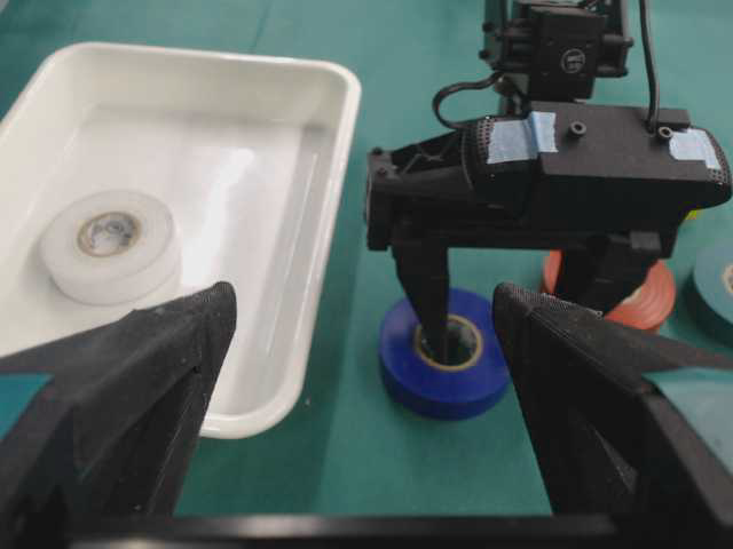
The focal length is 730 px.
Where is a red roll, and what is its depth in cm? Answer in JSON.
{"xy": [643, 311], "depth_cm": 40.5}
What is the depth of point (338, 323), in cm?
42.1
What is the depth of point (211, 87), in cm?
52.8
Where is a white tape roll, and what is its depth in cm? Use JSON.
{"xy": [110, 248], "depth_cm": 42.9}
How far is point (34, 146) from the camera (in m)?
0.482
